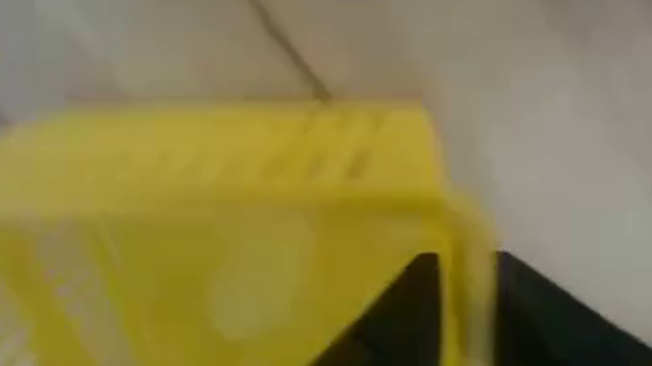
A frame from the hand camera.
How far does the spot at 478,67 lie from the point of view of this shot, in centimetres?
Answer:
13.6 centimetres.
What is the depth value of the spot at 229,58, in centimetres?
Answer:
14.9 centimetres.
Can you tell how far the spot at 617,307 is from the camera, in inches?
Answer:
6.6 inches.
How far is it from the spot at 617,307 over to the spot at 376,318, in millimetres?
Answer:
121 millimetres.
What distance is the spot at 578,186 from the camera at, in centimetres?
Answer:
14.8 centimetres.
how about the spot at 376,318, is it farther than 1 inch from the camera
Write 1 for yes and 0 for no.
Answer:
1
